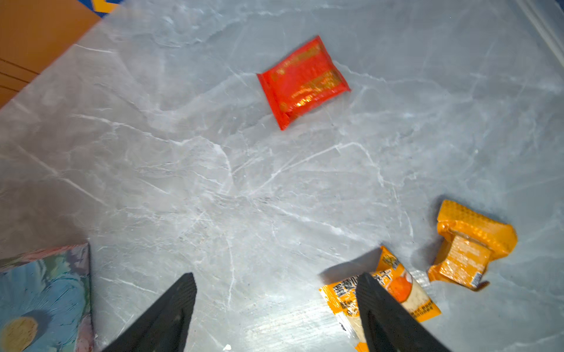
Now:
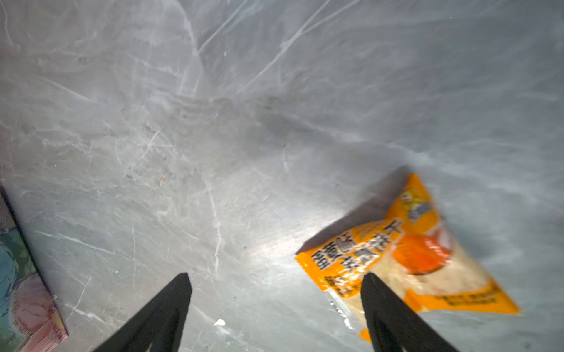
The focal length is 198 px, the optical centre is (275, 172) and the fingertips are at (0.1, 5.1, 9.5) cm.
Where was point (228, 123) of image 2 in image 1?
[244, 209]
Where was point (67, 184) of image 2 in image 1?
[136, 242]
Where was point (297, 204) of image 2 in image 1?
[279, 255]
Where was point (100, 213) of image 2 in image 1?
[154, 263]
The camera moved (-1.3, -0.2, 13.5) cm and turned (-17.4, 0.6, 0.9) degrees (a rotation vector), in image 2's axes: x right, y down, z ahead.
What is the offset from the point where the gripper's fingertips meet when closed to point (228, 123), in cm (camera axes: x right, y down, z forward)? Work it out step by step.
Same point in image 1: (244, 209)
Lens distortion: small, but non-square pixels can throw off triangulation
Depth ≈ 14.7 cm
Right of the camera ≈ -3.5 cm
Down from the camera ≈ -3.4 cm
From the fingertips = (right, down, depth) - fingertips = (-3.5, -3.4, 14.7) - (0.1, 5.1, 9.5) = (-3.6, -8.5, 5.2) cm
Between the fingers? no
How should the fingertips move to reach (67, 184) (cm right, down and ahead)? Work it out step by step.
Same point in image 1: (136, 242)
Lens distortion: small
With the camera's turn undone = (136, 242) rotated by (17.4, -0.6, -0.9) degrees = (142, 181)
Parallax in x = 142 - 67 = 75 px
Pixels from centre = 142 - 275 = -133 px
Depth = (focal length * move right - pixels from centre * move ahead) / parallax = (198 * (-1.3) - (-133) * 13.5) / 75 = (-257.4 - (-1795.5)) / 75 = 1538.1 / 75 = 20.5 cm
Right of the camera ≈ -21.7 cm
Down from the camera ≈ 1.2 cm
From the fingertips = (right, down, depth) - fingertips = (-21.7, 1.2, 20.5) - (0.1, 5.1, 9.5) = (-21.8, -3.9, 11.0) cm
Between the fingers? no
